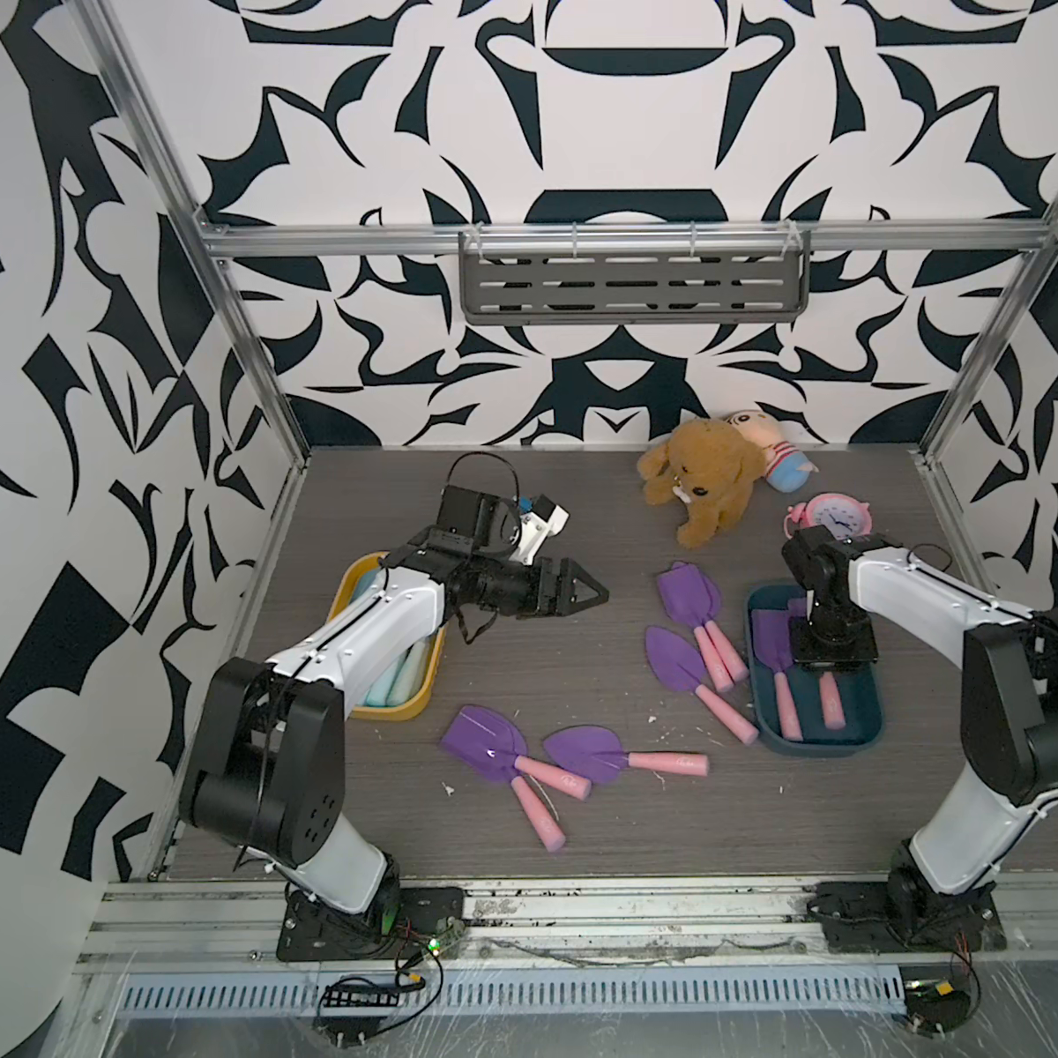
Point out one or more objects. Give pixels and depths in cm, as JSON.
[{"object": "brown plush dog", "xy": [709, 469], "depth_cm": 97.0}, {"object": "small pig doll", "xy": [789, 469], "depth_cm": 111.9}]
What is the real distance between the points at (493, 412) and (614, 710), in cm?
57.6
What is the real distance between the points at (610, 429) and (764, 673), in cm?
52.6
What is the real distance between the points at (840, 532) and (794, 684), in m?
0.29
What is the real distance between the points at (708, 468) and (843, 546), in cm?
29.2
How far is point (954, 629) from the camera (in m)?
0.55
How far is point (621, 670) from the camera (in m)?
0.95
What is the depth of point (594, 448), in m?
1.29
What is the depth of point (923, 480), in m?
1.21
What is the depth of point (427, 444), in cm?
125.6
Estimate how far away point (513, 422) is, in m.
1.23
